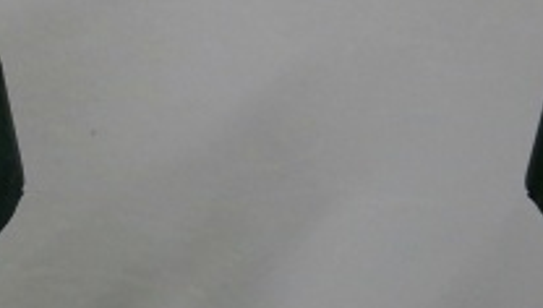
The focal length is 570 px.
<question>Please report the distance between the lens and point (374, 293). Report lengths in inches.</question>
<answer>6.8 inches</answer>
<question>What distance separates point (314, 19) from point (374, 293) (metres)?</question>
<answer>0.100 metres</answer>
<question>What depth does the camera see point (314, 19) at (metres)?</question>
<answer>0.210 metres</answer>
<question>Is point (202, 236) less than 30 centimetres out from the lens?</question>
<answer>yes</answer>
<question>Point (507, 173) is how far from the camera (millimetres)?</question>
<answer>201 millimetres</answer>
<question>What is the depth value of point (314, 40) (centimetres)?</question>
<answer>20.6 centimetres</answer>
